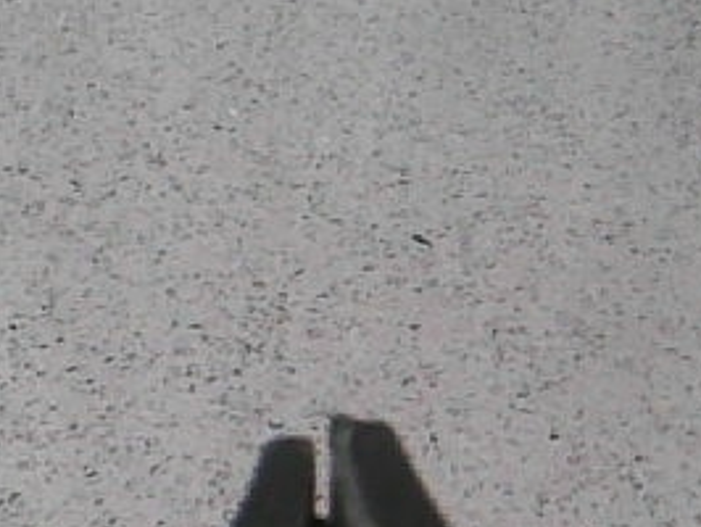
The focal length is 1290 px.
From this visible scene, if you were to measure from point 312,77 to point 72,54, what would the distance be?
8.1cm

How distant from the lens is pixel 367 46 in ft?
1.45

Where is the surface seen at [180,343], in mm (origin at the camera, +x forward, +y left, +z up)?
(346, 45, -21)

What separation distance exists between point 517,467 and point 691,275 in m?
0.09

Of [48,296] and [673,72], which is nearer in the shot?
[48,296]

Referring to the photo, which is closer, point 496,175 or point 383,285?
point 383,285

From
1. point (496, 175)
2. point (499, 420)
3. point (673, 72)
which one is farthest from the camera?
point (673, 72)

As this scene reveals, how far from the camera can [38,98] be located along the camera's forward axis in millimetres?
413

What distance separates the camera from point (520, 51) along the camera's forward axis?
442 millimetres

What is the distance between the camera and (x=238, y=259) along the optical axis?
1.209 feet

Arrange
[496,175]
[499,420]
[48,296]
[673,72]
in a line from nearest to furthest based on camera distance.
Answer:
[499,420] → [48,296] → [496,175] → [673,72]

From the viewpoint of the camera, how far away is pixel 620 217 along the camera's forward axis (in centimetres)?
38.7

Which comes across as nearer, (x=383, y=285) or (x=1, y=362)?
(x=1, y=362)

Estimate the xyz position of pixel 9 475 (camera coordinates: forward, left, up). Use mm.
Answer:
(316, 82, -51)

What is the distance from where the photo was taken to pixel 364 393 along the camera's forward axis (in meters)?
0.34

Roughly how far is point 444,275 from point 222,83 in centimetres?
10.8

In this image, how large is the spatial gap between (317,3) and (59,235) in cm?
14.0

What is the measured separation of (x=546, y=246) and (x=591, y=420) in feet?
0.20

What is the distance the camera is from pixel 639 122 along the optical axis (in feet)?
1.37

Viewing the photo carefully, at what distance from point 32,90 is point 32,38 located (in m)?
0.03

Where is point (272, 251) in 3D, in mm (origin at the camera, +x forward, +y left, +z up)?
(371, 22, 3)

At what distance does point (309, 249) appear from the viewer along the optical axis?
37.2 cm

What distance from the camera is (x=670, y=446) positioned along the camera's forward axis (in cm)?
33.1
